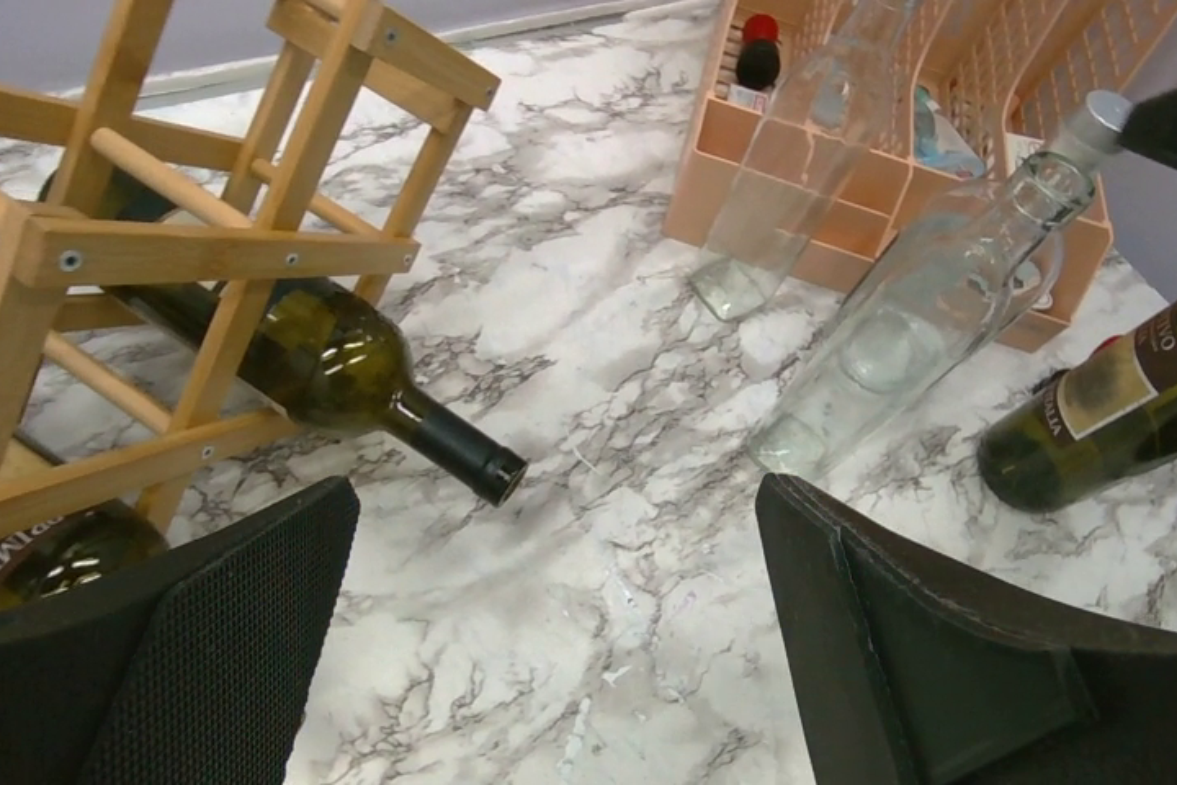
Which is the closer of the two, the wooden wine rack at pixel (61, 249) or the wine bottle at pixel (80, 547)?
The wooden wine rack.
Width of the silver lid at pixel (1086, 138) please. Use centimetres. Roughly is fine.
About 3 centimetres.
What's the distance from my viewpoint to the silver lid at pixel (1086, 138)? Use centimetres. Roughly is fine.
About 35 centimetres.
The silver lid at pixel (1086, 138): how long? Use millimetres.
About 41 millimetres.
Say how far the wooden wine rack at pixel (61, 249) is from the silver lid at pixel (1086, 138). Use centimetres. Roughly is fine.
About 44 centimetres.
